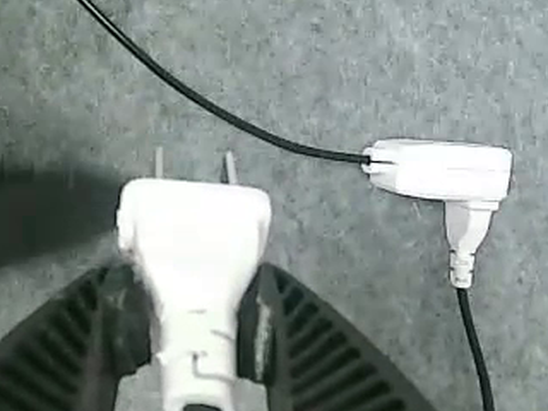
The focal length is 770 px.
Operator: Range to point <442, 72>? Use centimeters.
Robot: 33.5cm.
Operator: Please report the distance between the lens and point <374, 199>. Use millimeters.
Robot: 320mm.
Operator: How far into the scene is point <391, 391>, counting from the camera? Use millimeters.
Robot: 100mm.
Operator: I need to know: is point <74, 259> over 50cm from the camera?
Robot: No.
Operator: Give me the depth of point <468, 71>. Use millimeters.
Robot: 339mm.
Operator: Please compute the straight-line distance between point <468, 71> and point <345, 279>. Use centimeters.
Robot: 10.8cm.
